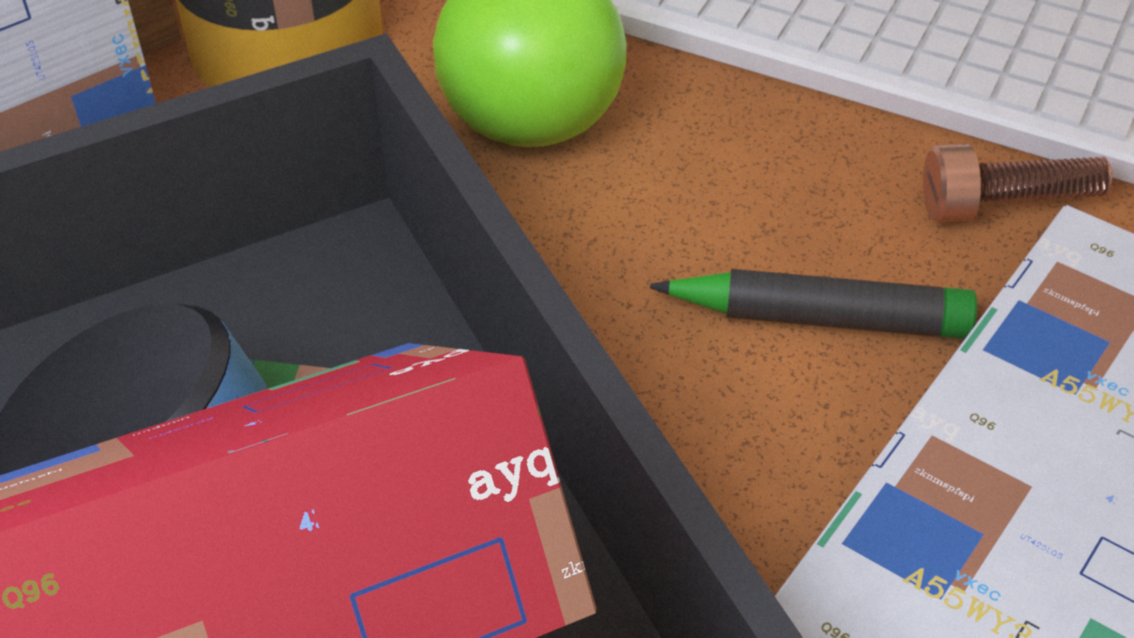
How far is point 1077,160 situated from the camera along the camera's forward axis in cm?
60.9

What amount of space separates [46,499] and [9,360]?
0.786 ft

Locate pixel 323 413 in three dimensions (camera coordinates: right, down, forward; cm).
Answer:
(-5.7, 2.2, 36.0)

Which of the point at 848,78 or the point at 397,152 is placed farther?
the point at 848,78

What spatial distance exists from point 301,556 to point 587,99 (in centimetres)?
31.2

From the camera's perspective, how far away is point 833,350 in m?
0.572

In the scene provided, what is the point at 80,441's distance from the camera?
1.501 feet

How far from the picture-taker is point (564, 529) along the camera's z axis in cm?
36.6

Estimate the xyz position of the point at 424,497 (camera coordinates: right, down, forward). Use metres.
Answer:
(-0.033, 0.041, 0.354)

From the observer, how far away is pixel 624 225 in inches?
24.32

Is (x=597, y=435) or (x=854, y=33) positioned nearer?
(x=597, y=435)

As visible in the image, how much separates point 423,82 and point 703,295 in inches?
7.22

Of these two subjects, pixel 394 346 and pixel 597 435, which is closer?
pixel 597 435

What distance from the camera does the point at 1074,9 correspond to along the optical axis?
0.683 m

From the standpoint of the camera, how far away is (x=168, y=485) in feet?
1.092

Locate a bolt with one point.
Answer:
(976, 183)

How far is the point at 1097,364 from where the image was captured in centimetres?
54.1

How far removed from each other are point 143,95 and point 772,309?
25.7cm
